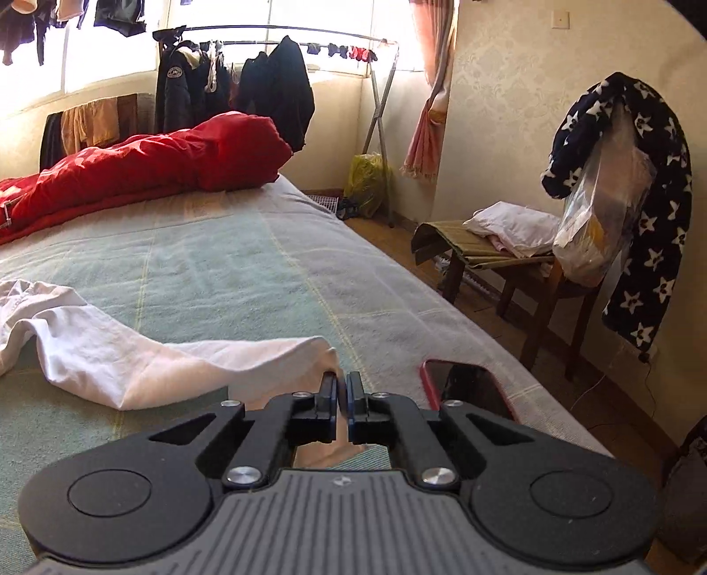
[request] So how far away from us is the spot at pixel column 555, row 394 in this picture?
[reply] 0.891 metres
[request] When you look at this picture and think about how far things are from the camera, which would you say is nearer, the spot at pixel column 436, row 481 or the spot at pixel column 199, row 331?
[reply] The spot at pixel column 436, row 481
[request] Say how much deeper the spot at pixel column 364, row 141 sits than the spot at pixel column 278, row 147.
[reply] 1.588 metres
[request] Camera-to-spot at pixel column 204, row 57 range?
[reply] 1.180 metres
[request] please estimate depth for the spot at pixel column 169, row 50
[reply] 1.044 metres
